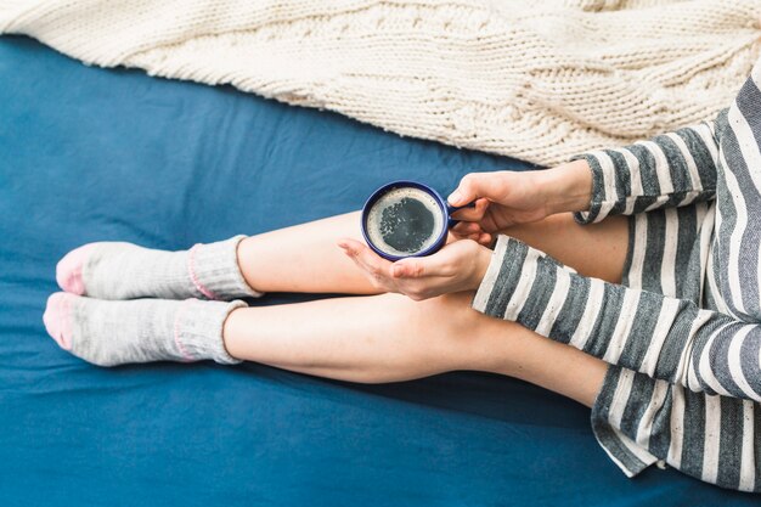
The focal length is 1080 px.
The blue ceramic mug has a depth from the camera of 104.1 cm.
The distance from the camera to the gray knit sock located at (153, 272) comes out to 128.2 cm.
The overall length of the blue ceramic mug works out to 10.7 cm.
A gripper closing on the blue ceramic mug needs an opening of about 7.3 cm.
